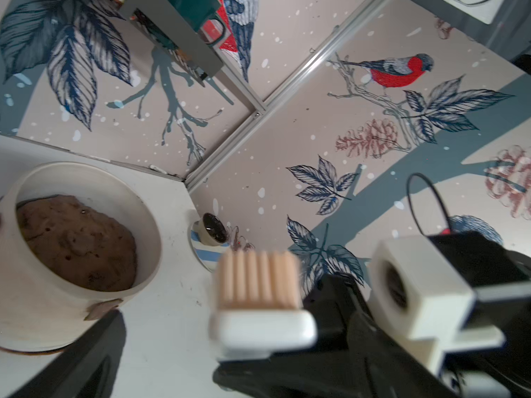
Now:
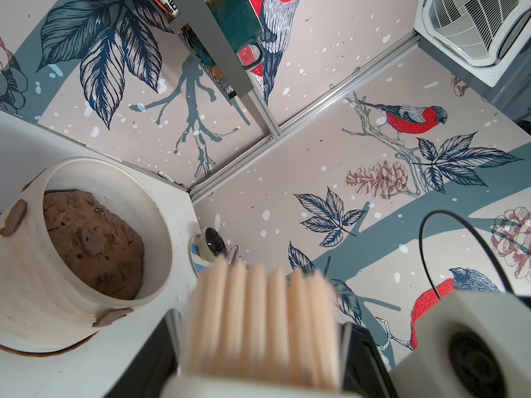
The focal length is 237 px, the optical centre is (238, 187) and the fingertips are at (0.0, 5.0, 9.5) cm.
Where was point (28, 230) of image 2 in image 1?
[5, 239]
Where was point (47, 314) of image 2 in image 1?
[40, 315]
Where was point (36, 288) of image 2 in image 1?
[24, 293]
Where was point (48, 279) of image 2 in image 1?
[33, 283]
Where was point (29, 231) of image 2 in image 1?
[6, 240]
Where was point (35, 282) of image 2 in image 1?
[22, 287]
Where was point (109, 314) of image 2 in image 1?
[99, 307]
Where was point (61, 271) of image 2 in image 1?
[43, 274]
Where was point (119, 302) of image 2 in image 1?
[108, 295]
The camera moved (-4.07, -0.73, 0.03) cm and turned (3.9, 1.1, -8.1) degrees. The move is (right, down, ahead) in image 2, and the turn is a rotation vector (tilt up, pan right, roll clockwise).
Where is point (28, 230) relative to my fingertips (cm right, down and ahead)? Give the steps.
Same point in image 1: (5, 239)
Lens distortion: small
Without the rotation = (5, 239) rotated by (-3.9, -1.1, 8.1) degrees = (-14, 222)
Disparity in x = -14 - 28 = -42 px
Pixels from centre = -14 - 238 = -252 px
Depth = (focal length · move right - pixels from centre · move ahead) / disparity = (237 · (-4.07) - (-252) · 0.03) / (-42) = (-964.59 - (-7.56)) / (-42) = -957.03 / (-42) = 22.8 cm
Right of the camera ≈ -20.2 cm
Down from the camera ≈ 3.9 cm
Offset = (right, down, depth) - fingertips = (-20.2, 3.9, 22.8) - (0.0, 5.0, 9.5) = (-20.2, -1.1, 13.3) cm
Between the fingers? no
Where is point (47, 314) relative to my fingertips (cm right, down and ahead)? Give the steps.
Same point in image 1: (40, 315)
Lens distortion: small
Without the rotation = (40, 315) rotated by (-3.9, -1.1, 8.1) degrees = (6, 307)
Disparity in x = 6 - 47 = -41 px
Pixels from centre = 6 - 238 = -232 px
Depth = (focal length · move right - pixels from centre · move ahead) / disparity = (237 · (-4.07) - (-232) · 0.03) / (-41) = (-964.59 - (-6.96)) / (-41) = -957.63 / (-41) = 23.4 cm
Right of the camera ≈ -19.0 cm
Down from the camera ≈ 11.8 cm
Offset = (right, down, depth) - fingertips = (-19.0, 11.8, 23.4) - (0.0, 5.0, 9.5) = (-19.0, 6.8, 13.9) cm
Between the fingers? no
